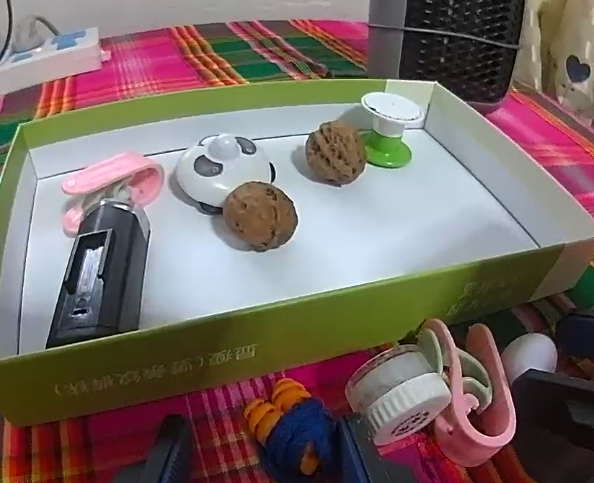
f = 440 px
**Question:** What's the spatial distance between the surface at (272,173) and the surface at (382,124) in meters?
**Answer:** 0.064

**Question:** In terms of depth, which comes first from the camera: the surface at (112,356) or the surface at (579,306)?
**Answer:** surface at (112,356)

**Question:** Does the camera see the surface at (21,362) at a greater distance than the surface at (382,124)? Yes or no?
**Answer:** No

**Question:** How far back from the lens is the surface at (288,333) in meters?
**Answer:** 0.122

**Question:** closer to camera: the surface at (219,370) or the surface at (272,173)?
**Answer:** surface at (219,370)

